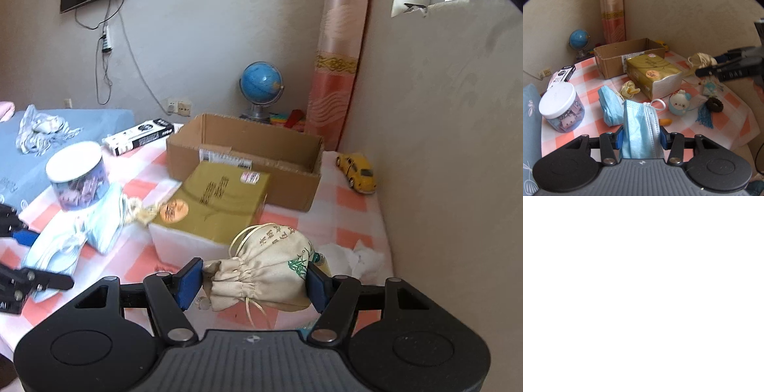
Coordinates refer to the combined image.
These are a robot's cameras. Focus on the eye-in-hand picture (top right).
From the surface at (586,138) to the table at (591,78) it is 30.6 cm.
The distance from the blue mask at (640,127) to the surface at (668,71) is 17.0 cm.
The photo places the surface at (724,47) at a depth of 26.9 cm.
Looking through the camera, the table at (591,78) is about 34.4 cm away.
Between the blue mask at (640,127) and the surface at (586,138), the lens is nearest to the surface at (586,138).
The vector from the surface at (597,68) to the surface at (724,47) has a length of 46.6 cm.
